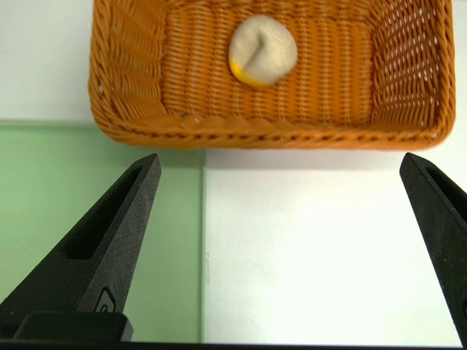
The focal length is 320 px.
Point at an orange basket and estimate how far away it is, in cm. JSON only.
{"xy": [365, 94], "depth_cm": 33.4}
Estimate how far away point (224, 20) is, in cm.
32.7
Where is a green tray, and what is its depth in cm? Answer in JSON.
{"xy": [27, 173], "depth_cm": 31.0}
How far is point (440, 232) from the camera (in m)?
0.091
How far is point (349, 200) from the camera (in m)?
0.339
